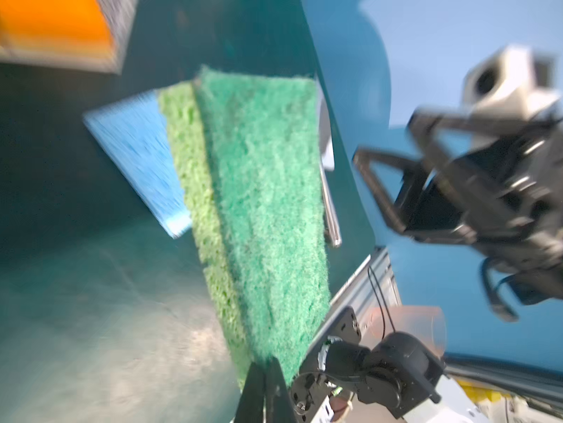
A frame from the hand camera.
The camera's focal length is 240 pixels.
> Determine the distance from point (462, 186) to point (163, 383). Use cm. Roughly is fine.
Looks like 29 cm.
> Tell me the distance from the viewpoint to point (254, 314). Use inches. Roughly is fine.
About 3 in from the camera.
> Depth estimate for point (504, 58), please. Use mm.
Its depth is about 194 mm.
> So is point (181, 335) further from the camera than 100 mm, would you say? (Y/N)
Y
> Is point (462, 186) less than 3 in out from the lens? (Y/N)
N
